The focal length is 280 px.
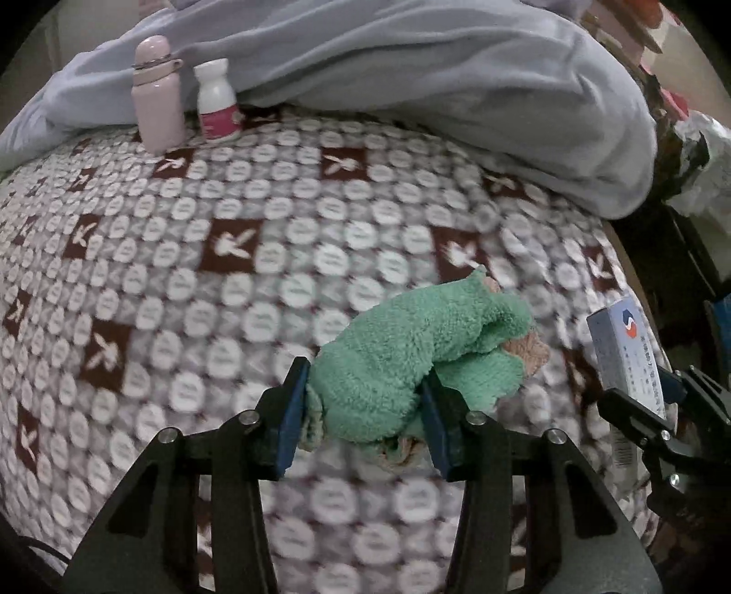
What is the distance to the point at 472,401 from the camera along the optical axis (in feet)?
0.330

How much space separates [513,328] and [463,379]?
32mm

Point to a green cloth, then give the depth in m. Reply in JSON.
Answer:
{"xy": [411, 357], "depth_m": 0.097}

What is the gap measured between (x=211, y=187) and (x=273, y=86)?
144 millimetres

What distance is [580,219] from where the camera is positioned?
25.5 cm

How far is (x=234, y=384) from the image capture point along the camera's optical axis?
6.32 inches

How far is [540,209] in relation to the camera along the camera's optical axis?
0.252m

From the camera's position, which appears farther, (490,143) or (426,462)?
(490,143)

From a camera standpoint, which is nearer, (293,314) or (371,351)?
(371,351)

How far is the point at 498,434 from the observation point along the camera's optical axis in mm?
65

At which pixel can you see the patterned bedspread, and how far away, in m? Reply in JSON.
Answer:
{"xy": [229, 274], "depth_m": 0.200}

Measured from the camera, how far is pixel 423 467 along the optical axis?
0.144m

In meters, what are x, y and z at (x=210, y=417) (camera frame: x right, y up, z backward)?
(-0.094, -0.075, -0.146)

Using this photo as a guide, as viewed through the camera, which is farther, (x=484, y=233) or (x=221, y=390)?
(x=484, y=233)

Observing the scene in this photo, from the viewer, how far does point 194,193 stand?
0.233 meters

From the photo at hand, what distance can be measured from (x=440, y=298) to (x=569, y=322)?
179 mm

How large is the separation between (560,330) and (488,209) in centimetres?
12.8

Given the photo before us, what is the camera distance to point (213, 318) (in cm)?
18.1

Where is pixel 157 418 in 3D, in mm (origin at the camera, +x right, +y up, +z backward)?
(-134, -79, -137)
